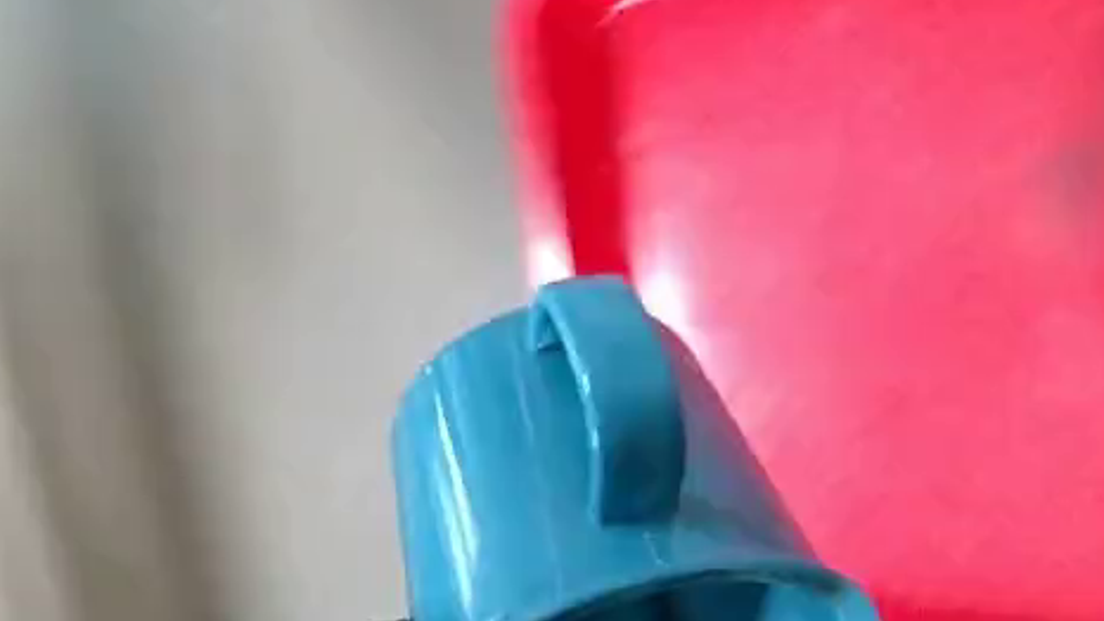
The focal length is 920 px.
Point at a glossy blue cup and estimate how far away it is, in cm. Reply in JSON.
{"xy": [614, 577], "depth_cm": 11.9}
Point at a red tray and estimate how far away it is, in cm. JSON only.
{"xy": [887, 91], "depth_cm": 28.0}
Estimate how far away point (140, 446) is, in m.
0.59
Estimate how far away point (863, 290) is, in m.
0.30
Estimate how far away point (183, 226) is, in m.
0.51
